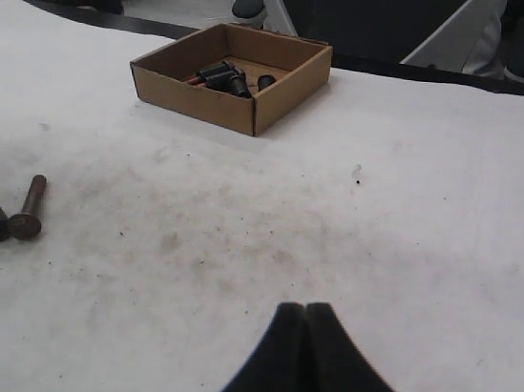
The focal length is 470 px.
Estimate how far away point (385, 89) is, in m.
0.533
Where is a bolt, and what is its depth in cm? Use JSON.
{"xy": [29, 206], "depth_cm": 34.1}
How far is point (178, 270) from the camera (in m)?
0.310
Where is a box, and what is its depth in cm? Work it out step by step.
Position in the image: (286, 91)
Edge pixels: (139, 57), (312, 94)
Size in pixels = sqrt((312 - 139)^2 + (94 - 57)^2) = 177 px
Real size ≈ 18.3 cm
Distance from the camera = focal length * real size / size in pixels = 470 * 18.3 / 177 = 48.6 cm
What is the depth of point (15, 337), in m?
0.267
